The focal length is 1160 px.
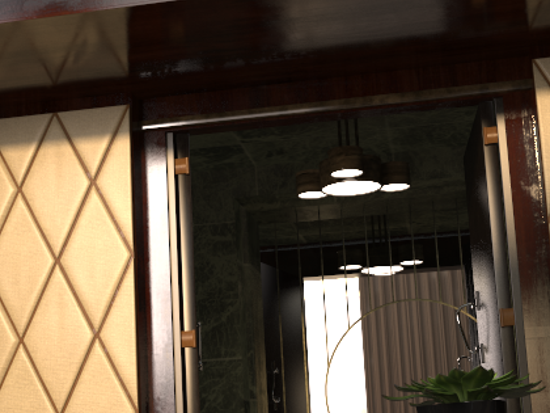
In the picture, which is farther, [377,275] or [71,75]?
[377,275]

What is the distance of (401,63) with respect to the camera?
4.38m

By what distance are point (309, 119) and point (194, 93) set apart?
463mm

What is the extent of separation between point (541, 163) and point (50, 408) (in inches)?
78.2

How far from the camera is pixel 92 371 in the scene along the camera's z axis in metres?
4.24

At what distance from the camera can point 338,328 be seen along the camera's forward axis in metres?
6.07

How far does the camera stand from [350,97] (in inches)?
176

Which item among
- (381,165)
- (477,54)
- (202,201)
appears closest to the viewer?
(477,54)

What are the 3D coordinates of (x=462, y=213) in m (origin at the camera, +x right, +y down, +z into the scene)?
(0.97, 0.04, 6.10)

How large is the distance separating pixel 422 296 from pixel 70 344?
91.8 inches

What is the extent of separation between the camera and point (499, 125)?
4.37m

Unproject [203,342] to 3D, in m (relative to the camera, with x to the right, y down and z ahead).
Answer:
(-0.36, 0.69, 5.83)

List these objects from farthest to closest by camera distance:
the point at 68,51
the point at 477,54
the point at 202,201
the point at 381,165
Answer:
1. the point at 202,201
2. the point at 381,165
3. the point at 477,54
4. the point at 68,51

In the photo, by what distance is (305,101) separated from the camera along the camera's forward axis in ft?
14.7

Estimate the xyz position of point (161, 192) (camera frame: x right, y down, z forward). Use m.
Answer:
(-0.44, -0.06, 4.49)

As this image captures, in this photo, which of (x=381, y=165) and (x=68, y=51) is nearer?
(x=68, y=51)

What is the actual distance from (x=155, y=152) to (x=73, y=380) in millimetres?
944

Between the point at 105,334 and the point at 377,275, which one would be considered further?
the point at 377,275

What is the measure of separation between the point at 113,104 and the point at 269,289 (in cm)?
195

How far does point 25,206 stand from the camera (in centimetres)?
442

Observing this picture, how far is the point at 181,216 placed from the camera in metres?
4.50

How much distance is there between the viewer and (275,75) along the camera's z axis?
4.42m

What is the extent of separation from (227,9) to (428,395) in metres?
2.10
